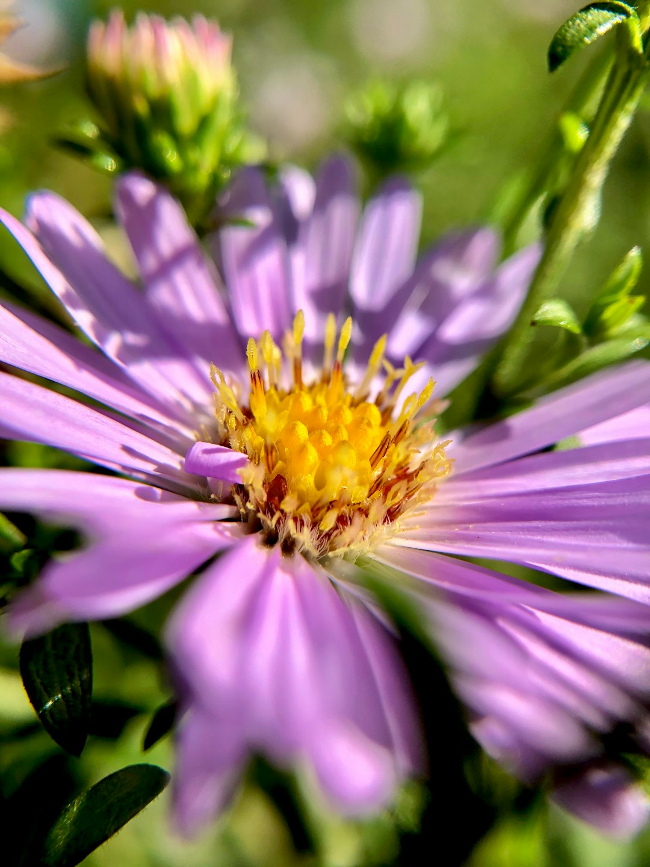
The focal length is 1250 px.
### If I'm looking through this camera, how far away is the flower bud at 167,102? Give it in inches.
Roughly 2.2 inches

### If I'm looking through this camera, how far away is the yellow disc floret at 327,445? Give it in inches.
Roughly 2.1 inches

### How far from the camera would you say the spot at pixel 138,80 is? Give it in inches.
Roughly 2.2 inches

### Find the distance between the spot at pixel 502,669 and the camera. Give it in inches.
Roughly 1.4 inches

### I'd like the distance from the camera to the spot at pixel 643,507. Give it in inches.
Roughly 1.8 inches

### Camera distance of the spot at pixel 196,462? Give it in inches.
Roughly 1.9 inches

